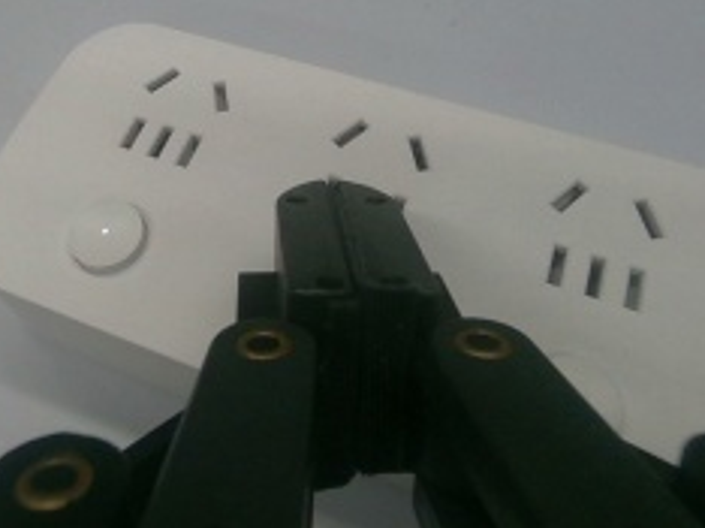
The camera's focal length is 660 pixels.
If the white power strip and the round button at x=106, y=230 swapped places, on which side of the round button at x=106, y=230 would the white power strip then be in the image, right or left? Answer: Left.
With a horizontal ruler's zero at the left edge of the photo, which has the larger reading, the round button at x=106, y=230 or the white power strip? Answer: The white power strip.
